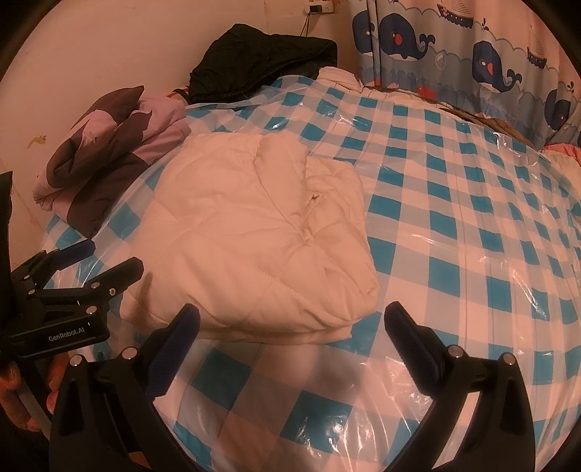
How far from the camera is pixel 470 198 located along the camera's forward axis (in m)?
0.338

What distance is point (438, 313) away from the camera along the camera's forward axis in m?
0.219

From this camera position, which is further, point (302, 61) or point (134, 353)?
point (302, 61)

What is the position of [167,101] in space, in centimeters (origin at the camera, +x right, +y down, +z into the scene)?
(-27.5, -31.2, 36.3)

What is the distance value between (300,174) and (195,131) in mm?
357

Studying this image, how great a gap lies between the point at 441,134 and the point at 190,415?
795 mm

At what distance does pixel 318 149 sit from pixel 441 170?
0.289 metres

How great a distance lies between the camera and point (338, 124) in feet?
1.769

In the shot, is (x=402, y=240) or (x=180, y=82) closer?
(x=402, y=240)

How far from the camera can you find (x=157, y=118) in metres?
0.338

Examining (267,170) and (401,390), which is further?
(267,170)

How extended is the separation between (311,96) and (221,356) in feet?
2.258

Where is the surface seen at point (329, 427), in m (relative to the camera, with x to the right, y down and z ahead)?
(0.038, 0.186, 0.167)

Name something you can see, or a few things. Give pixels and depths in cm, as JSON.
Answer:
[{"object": "blue-and-white checked cover", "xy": [453, 217], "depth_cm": 30.4}]

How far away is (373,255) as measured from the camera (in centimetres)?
27.7

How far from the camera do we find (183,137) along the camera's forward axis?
39.6 cm

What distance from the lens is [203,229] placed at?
195 millimetres

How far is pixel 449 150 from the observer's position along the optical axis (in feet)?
1.461
